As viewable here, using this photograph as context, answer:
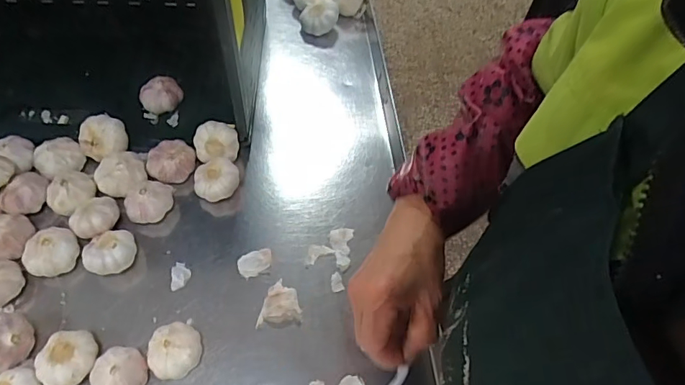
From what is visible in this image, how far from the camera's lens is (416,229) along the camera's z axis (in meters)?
0.39

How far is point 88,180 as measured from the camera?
0.59 meters

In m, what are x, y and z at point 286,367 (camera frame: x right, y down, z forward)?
(-0.061, 0.187, 0.502)

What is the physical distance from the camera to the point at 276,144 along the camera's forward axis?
0.69 m

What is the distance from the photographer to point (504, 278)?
0.934ft

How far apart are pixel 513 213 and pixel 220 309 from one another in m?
0.36

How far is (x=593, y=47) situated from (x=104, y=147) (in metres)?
0.57

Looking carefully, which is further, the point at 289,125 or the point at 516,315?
the point at 289,125

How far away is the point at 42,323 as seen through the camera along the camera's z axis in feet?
1.68

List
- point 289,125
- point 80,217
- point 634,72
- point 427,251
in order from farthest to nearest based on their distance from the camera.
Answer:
1. point 289,125
2. point 80,217
3. point 427,251
4. point 634,72

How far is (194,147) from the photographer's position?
626mm

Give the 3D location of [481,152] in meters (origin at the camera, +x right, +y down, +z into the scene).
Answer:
(0.120, -0.034, 0.420)

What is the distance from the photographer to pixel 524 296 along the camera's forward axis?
10.16 inches

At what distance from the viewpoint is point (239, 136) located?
632 millimetres

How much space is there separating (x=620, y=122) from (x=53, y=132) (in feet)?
2.25

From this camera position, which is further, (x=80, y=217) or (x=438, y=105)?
(x=438, y=105)

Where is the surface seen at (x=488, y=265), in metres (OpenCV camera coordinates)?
(0.094, 0.048, 0.314)

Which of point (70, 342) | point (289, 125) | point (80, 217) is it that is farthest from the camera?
point (289, 125)

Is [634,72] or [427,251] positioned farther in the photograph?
[427,251]

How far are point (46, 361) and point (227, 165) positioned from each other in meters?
0.29

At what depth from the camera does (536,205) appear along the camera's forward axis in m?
0.28

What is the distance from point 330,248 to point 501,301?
0.32 m

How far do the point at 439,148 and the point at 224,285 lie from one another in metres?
0.30
